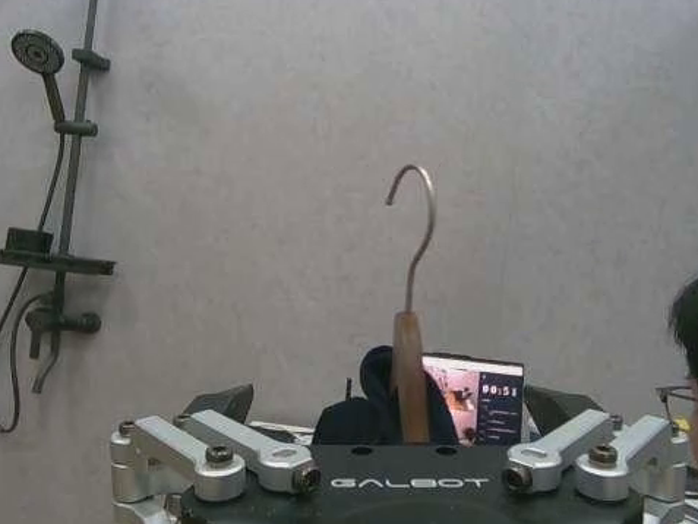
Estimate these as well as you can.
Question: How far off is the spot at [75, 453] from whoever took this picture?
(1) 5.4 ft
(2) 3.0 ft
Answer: 1

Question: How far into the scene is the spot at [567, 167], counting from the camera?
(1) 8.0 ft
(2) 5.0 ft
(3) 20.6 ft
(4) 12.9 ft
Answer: 2

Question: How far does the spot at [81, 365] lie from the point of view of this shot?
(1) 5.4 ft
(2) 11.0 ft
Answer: 1

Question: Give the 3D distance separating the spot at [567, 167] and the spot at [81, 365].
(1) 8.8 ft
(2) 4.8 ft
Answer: 2

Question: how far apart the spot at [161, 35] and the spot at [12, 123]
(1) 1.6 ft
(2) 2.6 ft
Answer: 1

